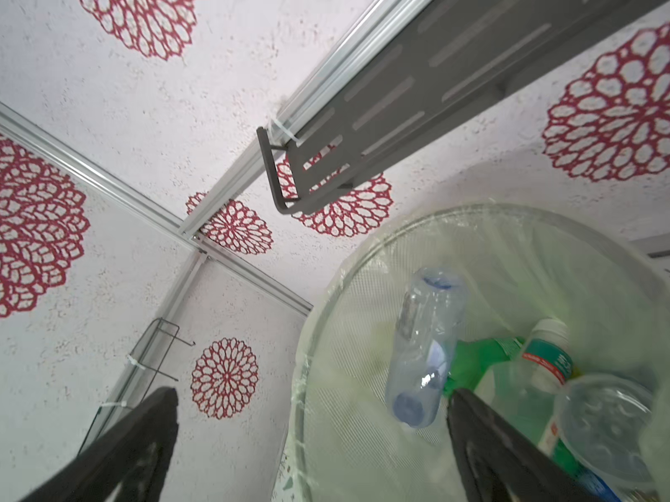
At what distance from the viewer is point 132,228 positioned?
1.973ft

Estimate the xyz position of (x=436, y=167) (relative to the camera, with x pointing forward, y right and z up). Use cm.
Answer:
(40.3, 14.0, 11.0)

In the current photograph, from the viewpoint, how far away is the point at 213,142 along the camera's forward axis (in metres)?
0.44

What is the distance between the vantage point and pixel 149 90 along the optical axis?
388 mm

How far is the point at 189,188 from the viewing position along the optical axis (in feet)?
1.81

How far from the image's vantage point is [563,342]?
28.1 cm

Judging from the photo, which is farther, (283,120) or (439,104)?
(283,120)

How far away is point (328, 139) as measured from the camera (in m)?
0.33

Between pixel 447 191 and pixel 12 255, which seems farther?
pixel 12 255

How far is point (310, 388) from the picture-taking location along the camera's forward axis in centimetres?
28.0

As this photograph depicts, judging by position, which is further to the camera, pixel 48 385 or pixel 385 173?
pixel 48 385

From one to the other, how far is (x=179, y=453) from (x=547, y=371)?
668 millimetres

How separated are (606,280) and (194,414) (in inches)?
28.16

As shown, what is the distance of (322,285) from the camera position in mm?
762

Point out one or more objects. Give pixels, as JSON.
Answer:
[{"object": "clear bottle", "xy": [424, 348]}, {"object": "green bottle", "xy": [476, 356]}]

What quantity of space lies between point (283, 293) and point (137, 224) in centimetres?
40.6

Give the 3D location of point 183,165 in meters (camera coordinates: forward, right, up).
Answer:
(0.500, -0.284, 0.150)

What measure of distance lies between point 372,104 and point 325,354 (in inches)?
9.73
